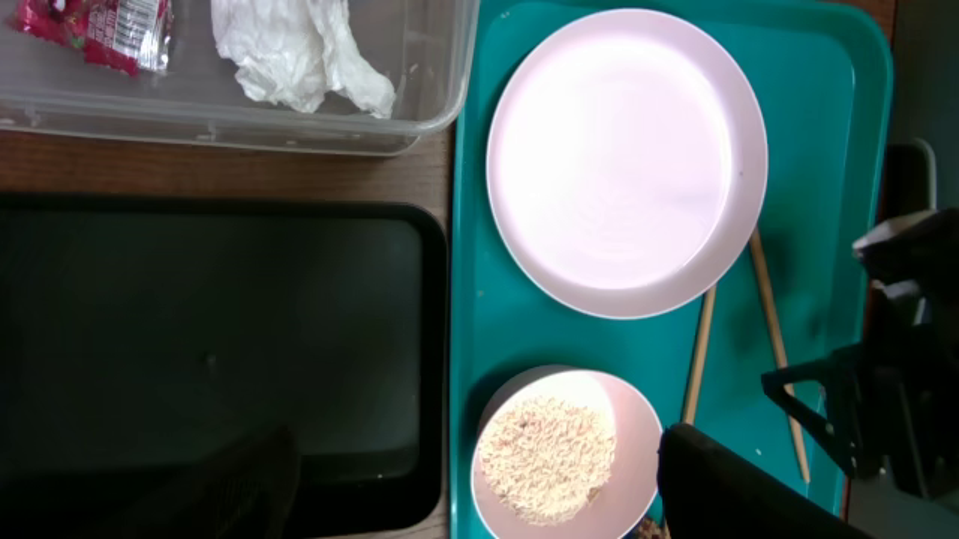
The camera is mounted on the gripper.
Which side edge, left or right, would the black tray at [207, 319] leave the frame through if it took the longest horizontal path out?
right
Would taping a card over the left half of the image leave the black tray at [207, 319] mostly uncovered?
no
